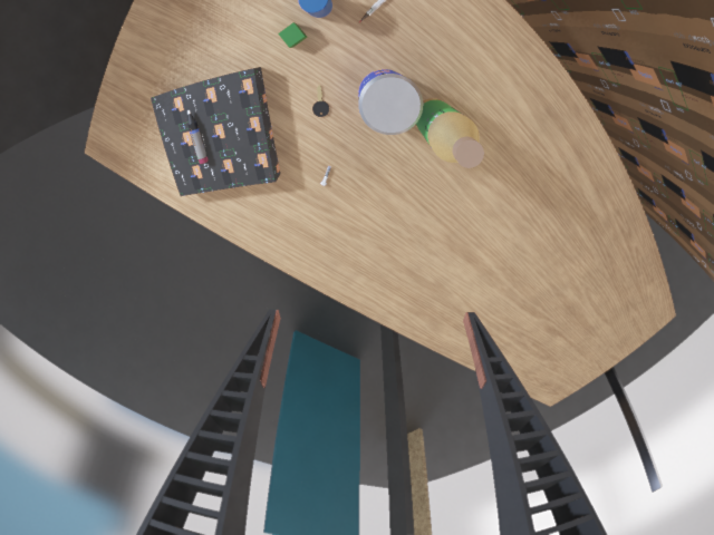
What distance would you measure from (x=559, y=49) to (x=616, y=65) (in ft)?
0.791

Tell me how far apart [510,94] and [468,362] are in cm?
66.8

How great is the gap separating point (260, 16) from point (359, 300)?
1.802 ft

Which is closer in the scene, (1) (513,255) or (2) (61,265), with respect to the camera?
(1) (513,255)

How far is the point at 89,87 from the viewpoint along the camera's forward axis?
18.65 inches

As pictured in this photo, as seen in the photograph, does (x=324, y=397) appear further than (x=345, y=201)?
Yes

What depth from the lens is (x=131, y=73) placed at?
0.366 meters

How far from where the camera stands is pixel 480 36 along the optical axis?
0.352 metres

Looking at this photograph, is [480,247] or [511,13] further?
[480,247]

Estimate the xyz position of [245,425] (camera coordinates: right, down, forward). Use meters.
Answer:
(-0.031, 0.045, 0.080)

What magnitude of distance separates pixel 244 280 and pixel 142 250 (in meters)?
0.691

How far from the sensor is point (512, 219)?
0.539m

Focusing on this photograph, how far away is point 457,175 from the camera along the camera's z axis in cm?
49.3

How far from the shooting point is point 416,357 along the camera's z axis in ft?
7.304

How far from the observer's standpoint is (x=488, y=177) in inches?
19.38

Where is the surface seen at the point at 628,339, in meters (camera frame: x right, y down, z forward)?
(0.915, 0.242, 0.794)

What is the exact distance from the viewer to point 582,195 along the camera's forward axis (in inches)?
19.68
